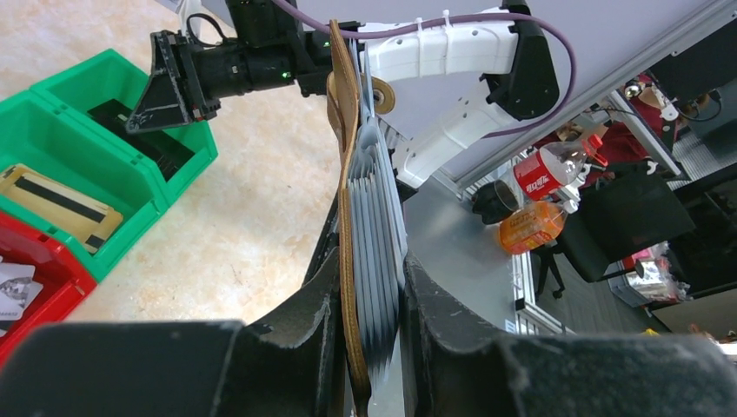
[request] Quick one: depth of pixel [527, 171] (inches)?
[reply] 34.7 in
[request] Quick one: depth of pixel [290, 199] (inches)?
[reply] 25.6 in
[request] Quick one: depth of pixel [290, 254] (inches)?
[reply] 23.5 in
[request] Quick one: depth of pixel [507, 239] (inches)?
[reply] 39.0 in
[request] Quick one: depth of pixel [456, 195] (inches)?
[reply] 39.3 in
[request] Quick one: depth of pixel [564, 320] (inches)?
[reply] 106.3 in
